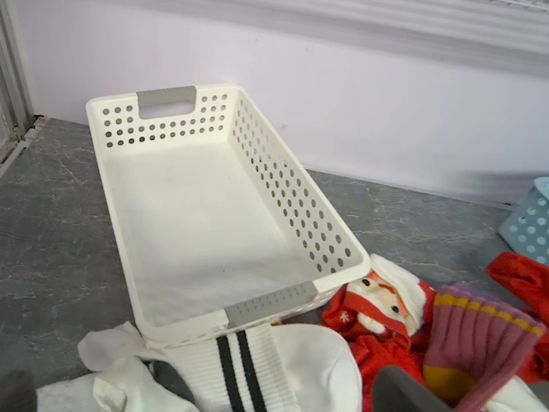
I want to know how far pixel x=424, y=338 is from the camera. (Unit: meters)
0.369
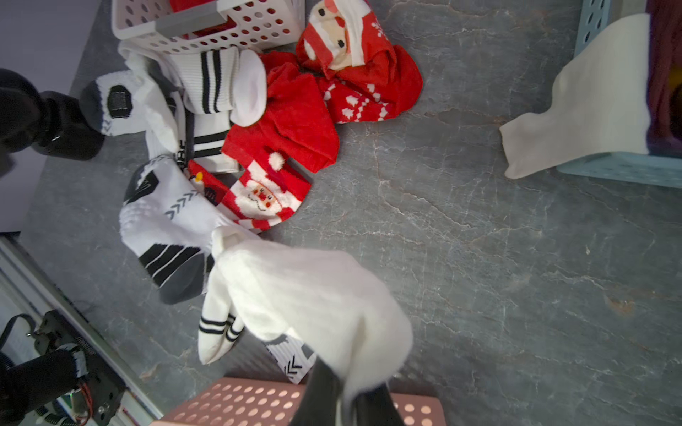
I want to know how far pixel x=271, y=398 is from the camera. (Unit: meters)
0.255
